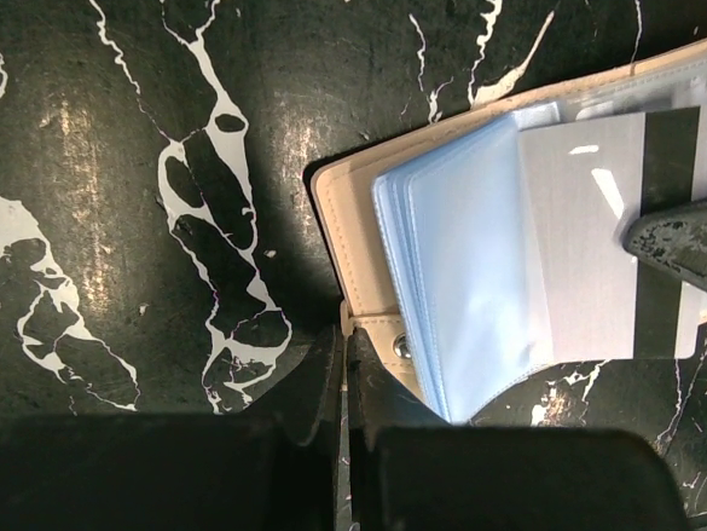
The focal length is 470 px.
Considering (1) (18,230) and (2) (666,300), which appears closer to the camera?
(1) (18,230)

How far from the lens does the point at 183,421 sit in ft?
0.110

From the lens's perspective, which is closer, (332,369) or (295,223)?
(332,369)

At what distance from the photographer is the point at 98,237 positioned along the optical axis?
12.3 centimetres

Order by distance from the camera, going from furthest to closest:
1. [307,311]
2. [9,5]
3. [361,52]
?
[307,311] → [361,52] → [9,5]

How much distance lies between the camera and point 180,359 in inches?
5.56

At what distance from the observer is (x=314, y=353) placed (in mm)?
116

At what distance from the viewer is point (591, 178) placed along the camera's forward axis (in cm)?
14.0

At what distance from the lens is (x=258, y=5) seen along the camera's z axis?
0.115 metres

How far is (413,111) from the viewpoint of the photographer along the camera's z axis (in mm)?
136

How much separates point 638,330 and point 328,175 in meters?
0.115

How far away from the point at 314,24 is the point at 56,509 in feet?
0.393

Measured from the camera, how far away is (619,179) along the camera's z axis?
139 mm

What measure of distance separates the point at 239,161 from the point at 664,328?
145 millimetres

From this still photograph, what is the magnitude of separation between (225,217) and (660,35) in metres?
0.147

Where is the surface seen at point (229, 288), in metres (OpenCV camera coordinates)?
(-0.037, 0.007, 0.138)

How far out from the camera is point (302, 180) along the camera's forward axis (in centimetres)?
13.3

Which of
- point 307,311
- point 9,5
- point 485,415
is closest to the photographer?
point 9,5

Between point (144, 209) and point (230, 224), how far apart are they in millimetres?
22

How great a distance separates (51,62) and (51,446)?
10.7 cm

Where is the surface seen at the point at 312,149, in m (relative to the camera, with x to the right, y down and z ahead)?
(-0.011, -0.032, 0.131)

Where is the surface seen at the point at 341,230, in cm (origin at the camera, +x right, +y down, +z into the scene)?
(-0.4, -1.0, 13.9)

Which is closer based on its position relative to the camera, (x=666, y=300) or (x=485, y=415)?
(x=666, y=300)
